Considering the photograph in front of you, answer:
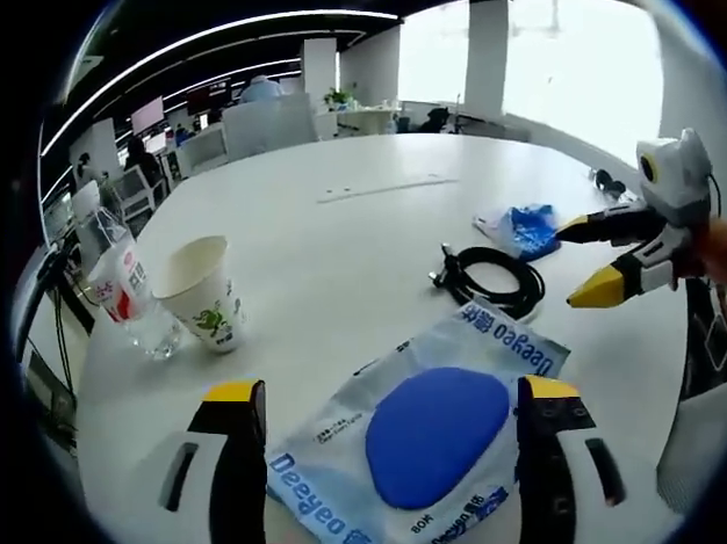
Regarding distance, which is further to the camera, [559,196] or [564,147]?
[564,147]

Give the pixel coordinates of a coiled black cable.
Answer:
(497,281)

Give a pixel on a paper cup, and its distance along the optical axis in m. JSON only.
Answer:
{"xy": [203, 292], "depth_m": 0.144}

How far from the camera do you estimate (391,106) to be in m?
2.885

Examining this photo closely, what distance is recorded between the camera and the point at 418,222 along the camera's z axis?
33.6cm

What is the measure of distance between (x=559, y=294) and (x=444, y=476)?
0.233 meters

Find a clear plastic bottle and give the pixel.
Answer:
(122, 288)

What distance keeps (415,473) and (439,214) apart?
1.102 feet

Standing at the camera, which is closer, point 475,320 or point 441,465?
point 441,465

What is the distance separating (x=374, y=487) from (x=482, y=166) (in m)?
0.715

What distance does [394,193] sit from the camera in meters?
0.418

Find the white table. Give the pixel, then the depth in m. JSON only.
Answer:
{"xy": [337, 249], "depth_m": 0.291}

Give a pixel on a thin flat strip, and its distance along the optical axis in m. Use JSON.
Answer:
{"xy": [382, 187], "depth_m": 0.439}

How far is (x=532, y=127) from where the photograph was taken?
1.706 m

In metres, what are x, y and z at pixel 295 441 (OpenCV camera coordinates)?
(-0.044, 0.103, 0.121)

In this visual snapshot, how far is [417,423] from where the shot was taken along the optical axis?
130 mm

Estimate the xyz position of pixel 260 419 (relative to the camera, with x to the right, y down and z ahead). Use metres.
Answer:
(-0.043, 0.059, 0.081)

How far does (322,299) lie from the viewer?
231 millimetres

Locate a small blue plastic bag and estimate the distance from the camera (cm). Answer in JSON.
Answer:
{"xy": [525, 229], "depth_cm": 29.4}

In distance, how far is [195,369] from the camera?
0.559 feet

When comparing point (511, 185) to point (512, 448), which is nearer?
point (512, 448)

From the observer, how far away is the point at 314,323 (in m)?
0.210

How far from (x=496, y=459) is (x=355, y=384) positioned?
0.109 metres
